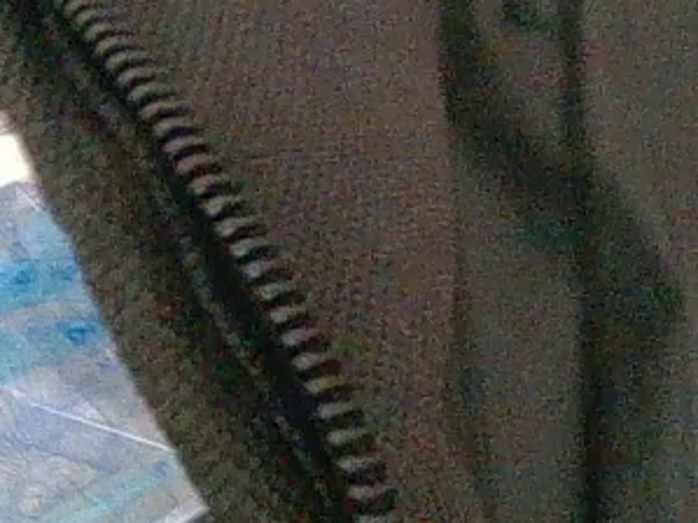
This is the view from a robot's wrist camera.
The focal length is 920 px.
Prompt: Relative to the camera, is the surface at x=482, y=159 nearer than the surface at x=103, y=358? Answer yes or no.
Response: no

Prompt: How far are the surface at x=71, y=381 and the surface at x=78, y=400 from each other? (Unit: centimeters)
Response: About 0.3 cm, straight-line.

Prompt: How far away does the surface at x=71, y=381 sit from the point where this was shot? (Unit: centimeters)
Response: The camera is 15.6 cm from the surface at x=71, y=381.

